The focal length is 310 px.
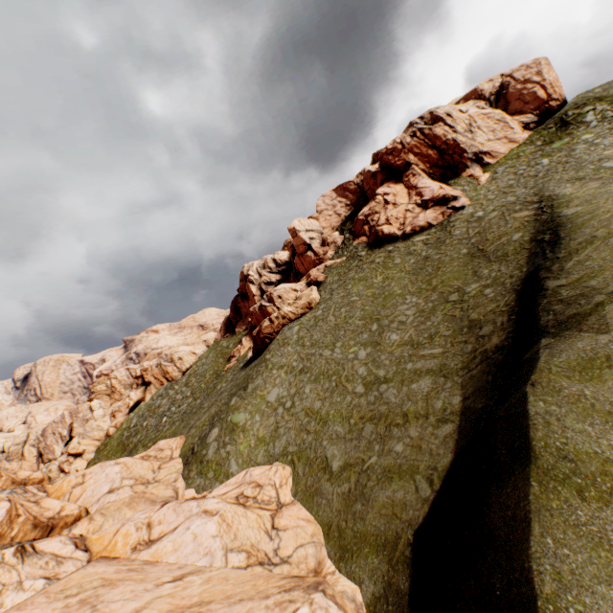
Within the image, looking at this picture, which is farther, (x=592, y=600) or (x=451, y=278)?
(x=451, y=278)

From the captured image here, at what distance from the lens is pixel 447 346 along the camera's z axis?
20.4 metres

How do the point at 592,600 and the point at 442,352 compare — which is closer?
the point at 592,600

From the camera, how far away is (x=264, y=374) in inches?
1207

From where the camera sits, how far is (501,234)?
26.2m

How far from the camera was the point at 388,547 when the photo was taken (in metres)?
12.7

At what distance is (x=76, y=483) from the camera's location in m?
26.0

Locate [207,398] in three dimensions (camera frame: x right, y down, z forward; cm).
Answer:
(-1330, 1240, 4112)

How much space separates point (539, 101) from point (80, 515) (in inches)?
2565

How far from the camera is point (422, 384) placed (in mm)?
19203

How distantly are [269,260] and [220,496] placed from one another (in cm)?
4691

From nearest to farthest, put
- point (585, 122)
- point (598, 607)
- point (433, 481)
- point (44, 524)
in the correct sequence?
point (598, 607), point (433, 481), point (44, 524), point (585, 122)

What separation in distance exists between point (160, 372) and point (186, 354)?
5.85 metres

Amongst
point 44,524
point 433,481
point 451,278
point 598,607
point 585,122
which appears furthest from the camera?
point 585,122

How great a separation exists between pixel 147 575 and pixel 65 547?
758 cm

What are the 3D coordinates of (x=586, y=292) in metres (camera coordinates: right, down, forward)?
(11.58, -0.57, 12.66)

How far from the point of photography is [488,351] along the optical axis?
1670 cm

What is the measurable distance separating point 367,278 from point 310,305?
24.7 ft

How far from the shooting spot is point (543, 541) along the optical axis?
7.00 meters

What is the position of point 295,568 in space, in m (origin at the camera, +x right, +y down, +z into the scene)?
(-0.49, 11.54, 13.51)

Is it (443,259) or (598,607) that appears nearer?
(598,607)

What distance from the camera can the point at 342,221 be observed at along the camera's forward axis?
52.5 m

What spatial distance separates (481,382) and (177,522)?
17344mm
